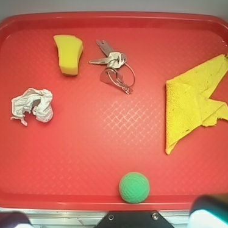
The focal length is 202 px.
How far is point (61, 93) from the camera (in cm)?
30.3
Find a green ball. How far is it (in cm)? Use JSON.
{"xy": [135, 187], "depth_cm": 26.1}
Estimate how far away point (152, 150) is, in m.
0.295
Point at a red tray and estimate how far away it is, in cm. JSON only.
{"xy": [113, 171], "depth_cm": 29.1}
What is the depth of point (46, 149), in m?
0.294
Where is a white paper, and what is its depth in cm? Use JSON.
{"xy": [32, 106], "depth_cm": 28.8}
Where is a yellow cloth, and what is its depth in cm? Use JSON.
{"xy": [196, 101], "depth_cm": 28.3}
